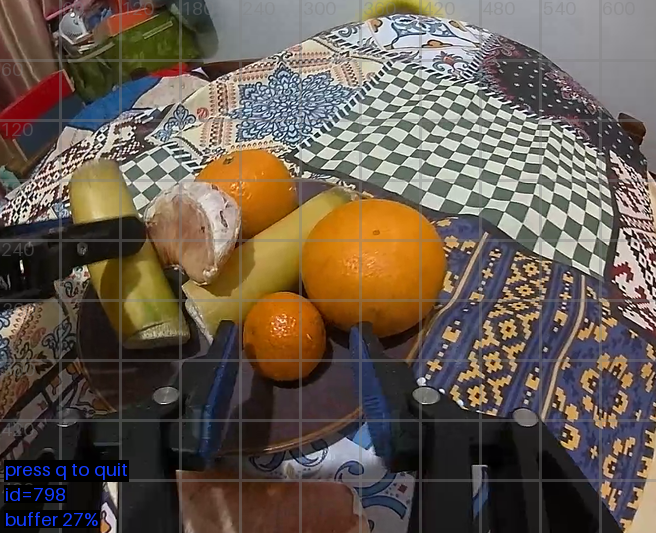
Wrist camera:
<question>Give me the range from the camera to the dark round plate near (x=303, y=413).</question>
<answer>0.126 m</answer>
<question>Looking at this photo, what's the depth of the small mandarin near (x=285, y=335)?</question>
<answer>0.129 m</answer>
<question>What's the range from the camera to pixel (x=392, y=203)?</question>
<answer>0.147 m</answer>
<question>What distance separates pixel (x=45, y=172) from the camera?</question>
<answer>0.284 m</answer>
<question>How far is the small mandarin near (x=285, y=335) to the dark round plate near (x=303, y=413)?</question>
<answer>0.033 m</answer>
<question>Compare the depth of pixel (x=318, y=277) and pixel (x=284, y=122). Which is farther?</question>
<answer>pixel (x=284, y=122)</answer>
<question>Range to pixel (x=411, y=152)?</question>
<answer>0.260 m</answer>
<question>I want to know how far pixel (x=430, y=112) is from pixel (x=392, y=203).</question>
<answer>0.197 m</answer>
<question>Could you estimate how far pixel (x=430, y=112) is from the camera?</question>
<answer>0.289 m</answer>
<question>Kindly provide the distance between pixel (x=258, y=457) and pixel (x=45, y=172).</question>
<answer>0.388 m</answer>
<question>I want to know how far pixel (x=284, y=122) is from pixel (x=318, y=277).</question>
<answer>0.229 m</answer>
